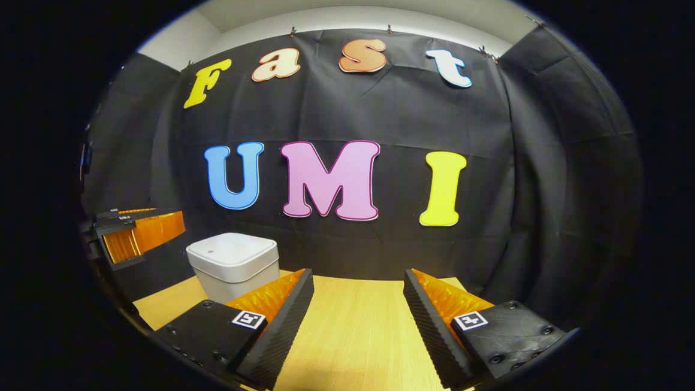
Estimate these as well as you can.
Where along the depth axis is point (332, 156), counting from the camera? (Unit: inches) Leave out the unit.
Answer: 24.4
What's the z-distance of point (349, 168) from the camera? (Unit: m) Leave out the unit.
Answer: 0.617
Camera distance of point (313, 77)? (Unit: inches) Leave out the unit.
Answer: 23.6
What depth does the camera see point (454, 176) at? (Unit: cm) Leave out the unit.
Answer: 59.6
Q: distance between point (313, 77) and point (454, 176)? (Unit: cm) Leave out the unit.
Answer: 67.8
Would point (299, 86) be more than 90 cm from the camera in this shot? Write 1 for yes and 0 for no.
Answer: 0
